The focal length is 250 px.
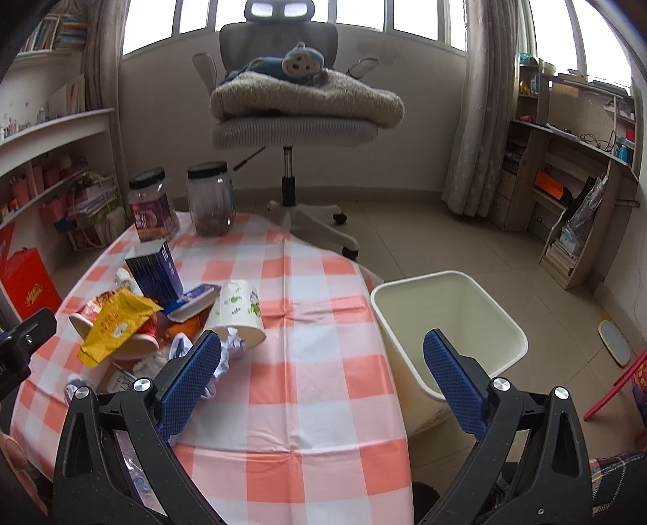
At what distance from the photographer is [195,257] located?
0.458m

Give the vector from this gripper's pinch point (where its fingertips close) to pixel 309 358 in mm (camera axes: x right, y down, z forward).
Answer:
(-18, 79, 161)

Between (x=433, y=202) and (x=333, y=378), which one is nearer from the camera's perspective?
(x=333, y=378)

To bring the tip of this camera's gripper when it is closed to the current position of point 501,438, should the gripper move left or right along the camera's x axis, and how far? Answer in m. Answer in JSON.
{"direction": "right", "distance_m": 0.045}

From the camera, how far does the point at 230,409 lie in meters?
0.223

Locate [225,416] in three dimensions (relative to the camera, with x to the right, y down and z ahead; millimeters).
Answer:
(-106, 163, 216)

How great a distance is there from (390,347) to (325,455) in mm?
170

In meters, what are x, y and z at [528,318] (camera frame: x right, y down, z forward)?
(0.755, 0.201, 0.671)

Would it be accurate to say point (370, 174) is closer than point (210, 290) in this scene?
No

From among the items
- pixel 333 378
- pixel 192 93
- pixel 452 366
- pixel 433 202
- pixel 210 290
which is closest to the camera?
pixel 452 366

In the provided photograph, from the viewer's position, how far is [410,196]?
148.3cm

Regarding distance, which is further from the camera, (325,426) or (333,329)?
(333,329)

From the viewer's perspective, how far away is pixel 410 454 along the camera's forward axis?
0.370 meters

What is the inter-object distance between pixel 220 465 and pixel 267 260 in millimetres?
355

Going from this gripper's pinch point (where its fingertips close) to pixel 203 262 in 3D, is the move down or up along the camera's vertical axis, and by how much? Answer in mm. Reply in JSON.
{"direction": "up", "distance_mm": 40}

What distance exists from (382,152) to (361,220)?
1.534 feet

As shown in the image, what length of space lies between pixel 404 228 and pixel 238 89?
3.165ft

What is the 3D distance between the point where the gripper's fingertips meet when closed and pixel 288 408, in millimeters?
161

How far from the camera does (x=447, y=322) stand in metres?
0.472

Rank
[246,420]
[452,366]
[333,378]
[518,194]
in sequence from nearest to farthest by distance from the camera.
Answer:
[452,366] < [246,420] < [333,378] < [518,194]

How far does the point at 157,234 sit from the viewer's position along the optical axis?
488mm

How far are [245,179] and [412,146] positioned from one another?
1.006 meters

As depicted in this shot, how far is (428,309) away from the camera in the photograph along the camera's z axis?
0.457 meters

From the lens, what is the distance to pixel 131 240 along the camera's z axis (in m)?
0.513

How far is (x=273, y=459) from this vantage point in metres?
0.181

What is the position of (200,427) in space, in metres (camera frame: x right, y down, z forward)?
(-0.131, 0.174, 0.199)

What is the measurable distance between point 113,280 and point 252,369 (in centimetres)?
38.4
